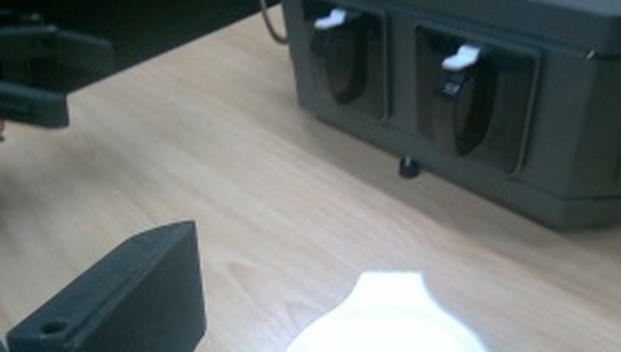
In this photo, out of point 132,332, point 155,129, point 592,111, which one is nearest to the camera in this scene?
point 132,332

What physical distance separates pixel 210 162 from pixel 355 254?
0.597ft

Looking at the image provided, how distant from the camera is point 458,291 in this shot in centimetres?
30.1

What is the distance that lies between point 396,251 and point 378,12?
0.16 metres

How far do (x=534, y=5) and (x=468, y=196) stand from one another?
15.7 centimetres

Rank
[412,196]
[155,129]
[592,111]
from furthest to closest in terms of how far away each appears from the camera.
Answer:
[155,129]
[412,196]
[592,111]

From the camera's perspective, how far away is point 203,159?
466mm

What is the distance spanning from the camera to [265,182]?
0.42 m

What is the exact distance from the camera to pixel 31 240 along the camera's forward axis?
41.1 cm

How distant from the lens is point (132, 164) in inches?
18.83

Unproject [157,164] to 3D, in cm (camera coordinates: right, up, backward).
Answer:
(-13.5, 0.9, -47.1)

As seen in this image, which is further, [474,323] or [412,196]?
[412,196]

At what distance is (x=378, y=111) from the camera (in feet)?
1.25

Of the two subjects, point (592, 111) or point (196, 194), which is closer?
point (592, 111)

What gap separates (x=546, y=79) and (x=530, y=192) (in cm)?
7.5

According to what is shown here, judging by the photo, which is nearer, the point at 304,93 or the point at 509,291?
the point at 509,291

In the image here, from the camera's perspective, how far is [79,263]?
377mm

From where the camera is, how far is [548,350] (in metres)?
0.26

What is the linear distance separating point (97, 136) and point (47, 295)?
0.703 feet

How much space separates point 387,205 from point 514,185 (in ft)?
0.33

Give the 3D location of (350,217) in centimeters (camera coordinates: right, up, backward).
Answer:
(3.1, -3.1, -37.1)

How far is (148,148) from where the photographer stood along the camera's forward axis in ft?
1.64

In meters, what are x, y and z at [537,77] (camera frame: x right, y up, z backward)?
(0.122, 0.054, -0.260)
